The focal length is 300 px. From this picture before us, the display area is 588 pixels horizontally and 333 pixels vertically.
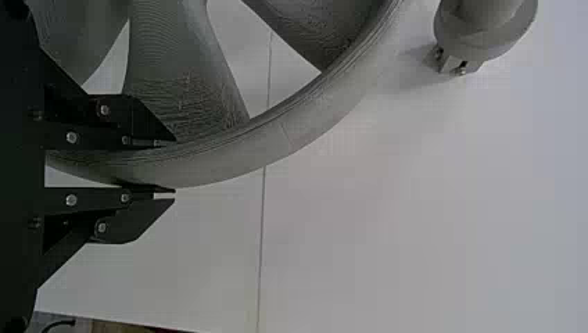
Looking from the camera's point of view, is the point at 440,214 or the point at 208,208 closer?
the point at 440,214

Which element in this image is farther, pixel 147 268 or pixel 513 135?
pixel 147 268

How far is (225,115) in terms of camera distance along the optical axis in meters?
0.148

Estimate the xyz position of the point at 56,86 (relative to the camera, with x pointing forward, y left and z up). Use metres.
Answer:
(0.098, 0.079, 0.027)

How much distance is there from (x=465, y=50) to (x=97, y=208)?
0.878 feet

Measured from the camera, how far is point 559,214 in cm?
26.8

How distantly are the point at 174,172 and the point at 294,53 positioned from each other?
0.265 metres

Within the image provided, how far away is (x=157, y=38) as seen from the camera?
0.494 ft

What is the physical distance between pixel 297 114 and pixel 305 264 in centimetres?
22.6

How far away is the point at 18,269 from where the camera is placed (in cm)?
7.1

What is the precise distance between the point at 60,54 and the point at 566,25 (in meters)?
0.426

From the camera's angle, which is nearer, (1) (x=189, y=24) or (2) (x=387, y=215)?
(1) (x=189, y=24)

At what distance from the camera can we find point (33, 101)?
80mm

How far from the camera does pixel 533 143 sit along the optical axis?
28.1 centimetres

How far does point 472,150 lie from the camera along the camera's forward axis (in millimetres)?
291

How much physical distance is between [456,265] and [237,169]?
0.819 feet

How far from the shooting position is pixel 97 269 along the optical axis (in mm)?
351

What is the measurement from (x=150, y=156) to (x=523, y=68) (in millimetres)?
346

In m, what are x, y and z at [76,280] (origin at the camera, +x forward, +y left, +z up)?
(0.355, 0.262, -0.134)

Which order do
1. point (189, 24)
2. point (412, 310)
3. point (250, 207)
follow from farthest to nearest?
1. point (250, 207)
2. point (412, 310)
3. point (189, 24)

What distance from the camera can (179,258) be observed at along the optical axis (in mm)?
333

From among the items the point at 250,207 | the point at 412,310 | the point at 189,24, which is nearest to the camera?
the point at 189,24

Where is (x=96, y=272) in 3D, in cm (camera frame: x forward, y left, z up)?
(35.1, 23.6, -12.3)
